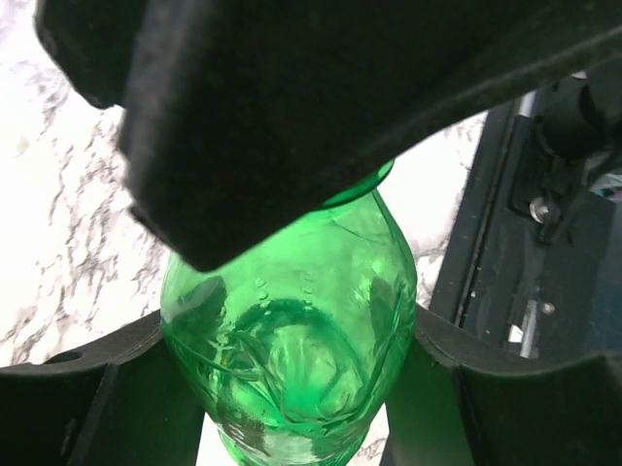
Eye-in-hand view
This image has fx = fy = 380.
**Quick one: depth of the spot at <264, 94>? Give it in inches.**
1.6 inches

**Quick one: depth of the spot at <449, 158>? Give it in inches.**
15.3 inches

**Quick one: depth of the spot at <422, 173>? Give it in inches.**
15.0 inches

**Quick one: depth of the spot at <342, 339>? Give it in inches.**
3.0 inches

